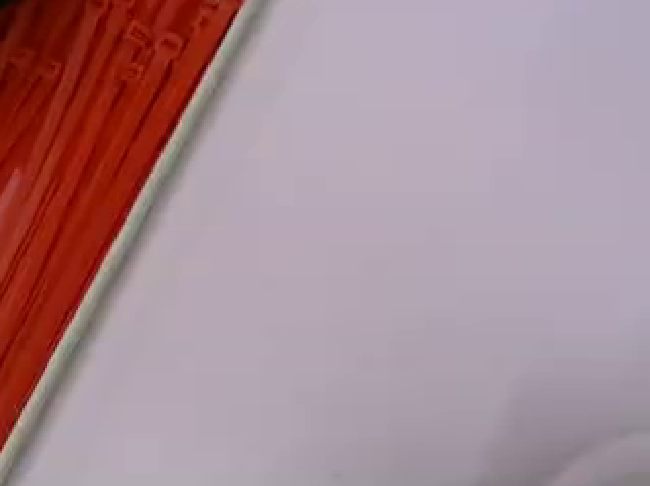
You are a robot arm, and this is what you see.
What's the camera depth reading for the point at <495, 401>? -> 27.2 cm
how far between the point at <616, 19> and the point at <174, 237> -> 17.7 cm
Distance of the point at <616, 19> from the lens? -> 30.8 cm
